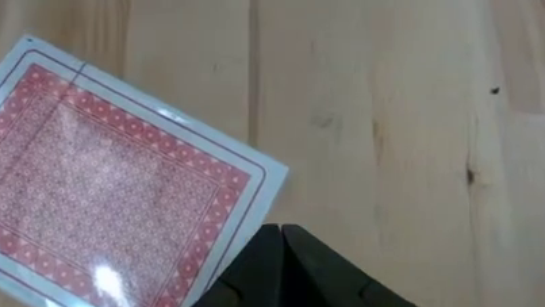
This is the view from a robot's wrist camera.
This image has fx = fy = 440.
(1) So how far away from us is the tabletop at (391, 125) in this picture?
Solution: 6.2 inches.
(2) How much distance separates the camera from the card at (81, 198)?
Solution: 5.3 inches.
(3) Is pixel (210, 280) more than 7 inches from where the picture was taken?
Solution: No.
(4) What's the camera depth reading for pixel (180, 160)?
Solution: 5.6 inches.
